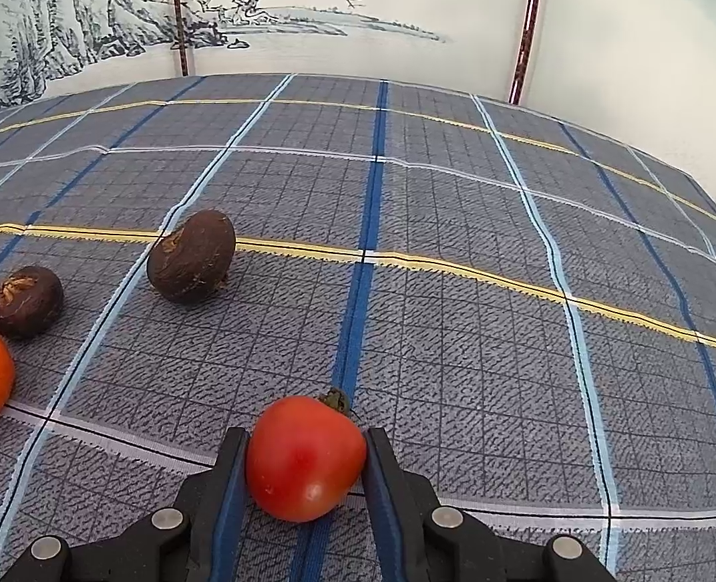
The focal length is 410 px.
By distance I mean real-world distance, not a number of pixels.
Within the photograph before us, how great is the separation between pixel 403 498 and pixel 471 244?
0.15 meters

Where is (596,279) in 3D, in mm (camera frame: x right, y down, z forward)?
(134, -10, 203)

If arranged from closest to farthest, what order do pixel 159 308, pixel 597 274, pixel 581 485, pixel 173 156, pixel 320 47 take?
1. pixel 581 485
2. pixel 159 308
3. pixel 597 274
4. pixel 173 156
5. pixel 320 47

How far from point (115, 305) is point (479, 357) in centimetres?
15.5

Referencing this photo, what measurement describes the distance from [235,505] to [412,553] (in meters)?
0.04

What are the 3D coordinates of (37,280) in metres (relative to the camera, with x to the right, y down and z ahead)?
(-0.135, -0.008, 0.136)

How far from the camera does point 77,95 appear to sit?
0.41 m

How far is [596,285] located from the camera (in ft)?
0.65

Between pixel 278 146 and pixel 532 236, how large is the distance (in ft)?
0.58

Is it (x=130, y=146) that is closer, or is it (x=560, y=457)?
(x=560, y=457)

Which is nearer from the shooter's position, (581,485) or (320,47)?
(581,485)

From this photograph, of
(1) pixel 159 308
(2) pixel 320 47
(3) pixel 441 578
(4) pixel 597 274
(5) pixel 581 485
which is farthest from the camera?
(2) pixel 320 47

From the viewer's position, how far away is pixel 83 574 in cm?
5.0

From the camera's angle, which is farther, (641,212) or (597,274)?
(641,212)

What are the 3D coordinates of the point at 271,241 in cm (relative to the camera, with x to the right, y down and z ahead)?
(-4.1, -2.4, 19.4)

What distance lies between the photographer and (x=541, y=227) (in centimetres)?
23.1

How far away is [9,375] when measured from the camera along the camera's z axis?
0.11m

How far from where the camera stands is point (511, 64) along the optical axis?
1.583ft

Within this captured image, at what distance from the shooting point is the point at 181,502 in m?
0.08

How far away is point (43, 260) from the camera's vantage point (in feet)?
0.57

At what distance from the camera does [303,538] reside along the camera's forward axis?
101 mm

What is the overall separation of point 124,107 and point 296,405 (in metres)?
0.40

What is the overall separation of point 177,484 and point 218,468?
0.03 meters
